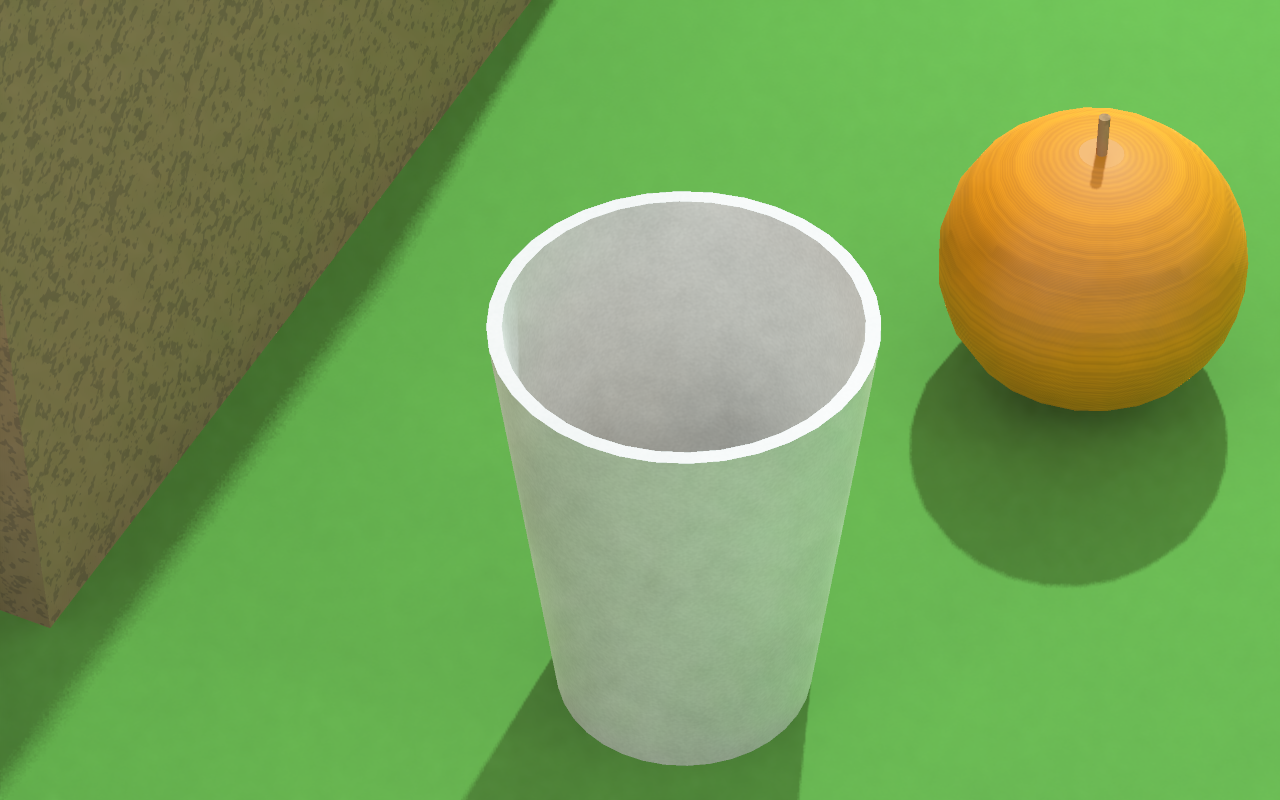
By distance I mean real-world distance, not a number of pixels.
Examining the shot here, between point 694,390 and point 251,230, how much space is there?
12.0 centimetres

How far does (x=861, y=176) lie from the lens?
1.054 meters

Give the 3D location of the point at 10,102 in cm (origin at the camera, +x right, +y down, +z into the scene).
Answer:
(-12.2, -5.7, 86.3)

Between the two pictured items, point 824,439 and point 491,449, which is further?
point 491,449

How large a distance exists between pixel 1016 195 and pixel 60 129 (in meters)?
0.210

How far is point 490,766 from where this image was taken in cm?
92.4

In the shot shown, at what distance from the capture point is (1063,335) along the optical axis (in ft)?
3.145

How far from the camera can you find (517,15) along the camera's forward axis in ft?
3.594

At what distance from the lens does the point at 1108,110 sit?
982 mm

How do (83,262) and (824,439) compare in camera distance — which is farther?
(83,262)

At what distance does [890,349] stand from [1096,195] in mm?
76

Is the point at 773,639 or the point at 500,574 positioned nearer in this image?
the point at 773,639

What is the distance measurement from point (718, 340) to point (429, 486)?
9.5cm

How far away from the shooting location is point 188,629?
3.123 ft

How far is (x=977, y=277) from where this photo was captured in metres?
0.966

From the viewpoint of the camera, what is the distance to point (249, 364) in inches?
39.69

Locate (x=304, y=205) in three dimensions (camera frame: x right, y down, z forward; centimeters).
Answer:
(-7.6, -4.4, 101.0)
